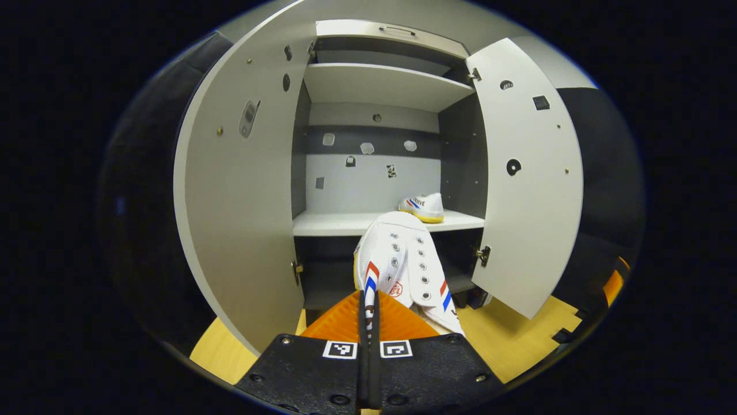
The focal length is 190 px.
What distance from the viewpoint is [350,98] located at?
549 millimetres

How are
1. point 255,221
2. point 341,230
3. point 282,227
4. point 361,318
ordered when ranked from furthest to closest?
point 341,230
point 282,227
point 255,221
point 361,318

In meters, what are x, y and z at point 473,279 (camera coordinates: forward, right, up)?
(0.432, 0.302, -0.223)

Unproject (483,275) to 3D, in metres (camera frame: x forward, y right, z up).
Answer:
(0.395, 0.310, -0.198)

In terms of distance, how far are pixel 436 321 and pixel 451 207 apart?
0.56 metres

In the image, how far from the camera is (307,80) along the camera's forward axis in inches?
15.50

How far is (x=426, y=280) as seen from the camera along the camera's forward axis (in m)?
0.15

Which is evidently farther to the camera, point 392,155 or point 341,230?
point 392,155

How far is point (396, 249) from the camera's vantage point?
174 mm

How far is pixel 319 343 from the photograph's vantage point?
62mm

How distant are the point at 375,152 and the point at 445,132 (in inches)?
11.42

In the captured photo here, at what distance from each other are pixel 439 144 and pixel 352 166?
1.187 feet

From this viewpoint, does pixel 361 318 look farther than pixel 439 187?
No

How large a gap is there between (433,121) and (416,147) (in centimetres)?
16.1

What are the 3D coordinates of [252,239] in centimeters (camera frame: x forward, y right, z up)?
(17.6, -13.1, -3.7)

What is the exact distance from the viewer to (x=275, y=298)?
21.2 centimetres

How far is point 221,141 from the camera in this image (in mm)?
105

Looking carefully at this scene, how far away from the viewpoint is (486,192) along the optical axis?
414 mm

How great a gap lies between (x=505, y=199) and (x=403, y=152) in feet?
1.38

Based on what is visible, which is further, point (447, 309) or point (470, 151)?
point (470, 151)

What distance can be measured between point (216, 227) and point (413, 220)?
8.07 inches

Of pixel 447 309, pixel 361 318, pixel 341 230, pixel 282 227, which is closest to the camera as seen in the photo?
pixel 361 318

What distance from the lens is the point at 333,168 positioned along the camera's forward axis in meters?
0.62
